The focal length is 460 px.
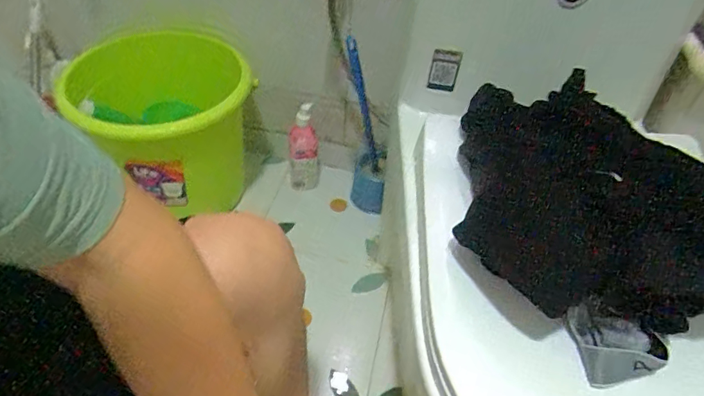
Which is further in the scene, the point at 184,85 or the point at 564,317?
the point at 184,85

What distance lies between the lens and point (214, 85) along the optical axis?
1.03 meters

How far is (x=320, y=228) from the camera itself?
1085mm

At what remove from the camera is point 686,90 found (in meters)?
0.59

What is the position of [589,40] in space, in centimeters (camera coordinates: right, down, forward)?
(34.2, -22.6, 66.8)

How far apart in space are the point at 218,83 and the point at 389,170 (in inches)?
16.61

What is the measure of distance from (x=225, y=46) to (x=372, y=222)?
493mm

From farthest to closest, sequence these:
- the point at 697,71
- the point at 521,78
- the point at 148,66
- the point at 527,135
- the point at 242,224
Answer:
the point at 148,66 > the point at 521,78 > the point at 697,71 > the point at 527,135 > the point at 242,224

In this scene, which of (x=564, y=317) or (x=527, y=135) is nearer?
(x=564, y=317)

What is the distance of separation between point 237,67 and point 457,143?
57.9 centimetres

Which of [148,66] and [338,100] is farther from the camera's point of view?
[148,66]

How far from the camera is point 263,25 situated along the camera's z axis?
0.98 metres

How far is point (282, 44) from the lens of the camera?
0.99 meters

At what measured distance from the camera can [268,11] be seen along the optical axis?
3.108 feet

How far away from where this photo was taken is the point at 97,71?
3.821 feet

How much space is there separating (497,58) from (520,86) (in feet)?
0.34

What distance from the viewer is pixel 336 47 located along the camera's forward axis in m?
0.89

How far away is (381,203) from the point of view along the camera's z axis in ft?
3.41

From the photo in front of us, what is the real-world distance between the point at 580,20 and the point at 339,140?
0.59m

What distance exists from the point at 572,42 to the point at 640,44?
0.10 m

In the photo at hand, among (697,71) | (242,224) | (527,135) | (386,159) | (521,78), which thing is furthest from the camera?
(386,159)

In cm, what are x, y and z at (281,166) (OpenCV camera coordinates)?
(-16.9, -7.7, 111.6)

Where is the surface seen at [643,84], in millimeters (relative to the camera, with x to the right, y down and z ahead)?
(489, -190, 776)
